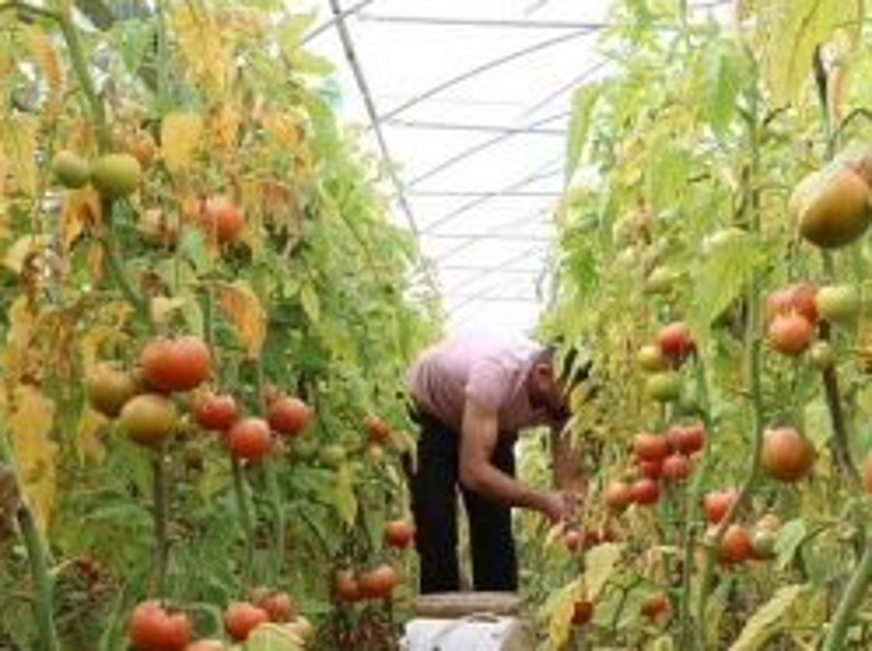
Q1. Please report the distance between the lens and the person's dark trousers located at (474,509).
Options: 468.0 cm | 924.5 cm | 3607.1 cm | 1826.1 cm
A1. 468.0 cm

